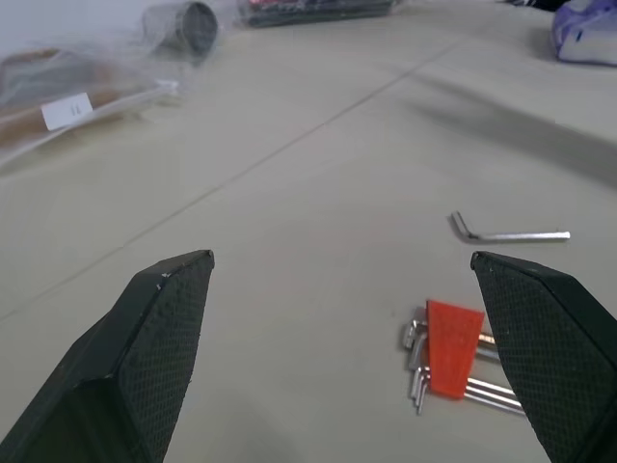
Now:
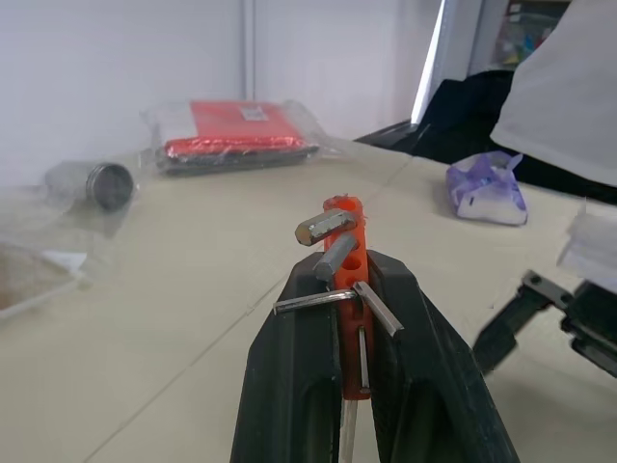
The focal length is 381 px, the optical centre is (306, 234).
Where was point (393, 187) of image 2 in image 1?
[486, 34]
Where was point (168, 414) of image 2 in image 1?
[246, 185]
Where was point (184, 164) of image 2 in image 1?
[265, 11]
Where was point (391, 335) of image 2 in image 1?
on the gripper
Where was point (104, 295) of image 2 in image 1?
[194, 109]
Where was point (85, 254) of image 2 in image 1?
[176, 82]
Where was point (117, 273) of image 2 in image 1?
[204, 95]
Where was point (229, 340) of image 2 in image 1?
[301, 143]
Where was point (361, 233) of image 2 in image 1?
moved
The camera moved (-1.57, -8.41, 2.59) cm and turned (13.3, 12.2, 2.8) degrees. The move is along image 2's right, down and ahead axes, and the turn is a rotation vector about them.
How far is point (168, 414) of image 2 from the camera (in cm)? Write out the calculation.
Match in image 1: (246, 185)
Lens distortion: small
Without the rotation = (246, 185) rotated by (-13.3, -12.2, -2.8) degrees = (158, 279)
Shift in y = 279 − 414 = -135 px
Pixels from centre = 279 − 234 = 45 px
Depth = (focal length × move down − pixels from centre × move ahead) ÷ shift = (381 × (-8.41) − 45 × 2.59) ÷ (-135) = (-3204.21 − 116.55) ÷ (-135) = -3320.76 ÷ (-135) = 24.6 cm
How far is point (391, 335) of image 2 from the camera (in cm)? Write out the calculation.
Match in image 1: it moves with the camera, so can't triangulate
Depth ≈ 6.3 cm
